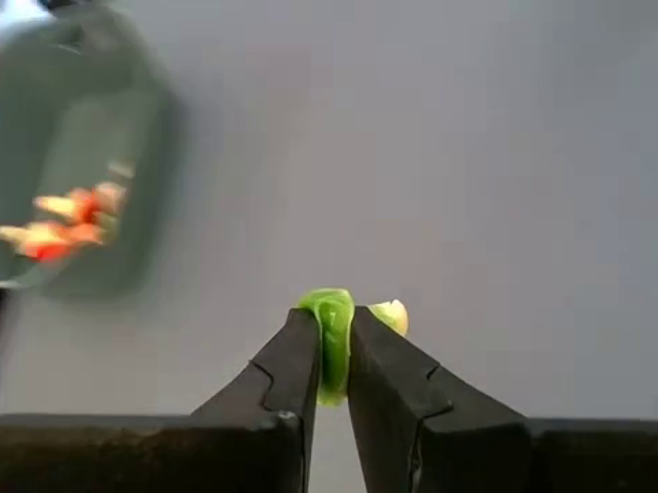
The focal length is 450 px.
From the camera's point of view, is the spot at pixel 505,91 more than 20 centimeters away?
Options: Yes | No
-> Yes
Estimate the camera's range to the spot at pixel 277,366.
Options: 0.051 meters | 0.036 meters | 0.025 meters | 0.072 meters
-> 0.072 meters
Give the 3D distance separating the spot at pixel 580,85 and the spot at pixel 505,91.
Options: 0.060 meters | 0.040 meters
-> 0.040 meters
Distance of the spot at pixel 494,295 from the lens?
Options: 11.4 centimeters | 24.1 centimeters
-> 24.1 centimeters
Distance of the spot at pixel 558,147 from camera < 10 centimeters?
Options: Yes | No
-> No
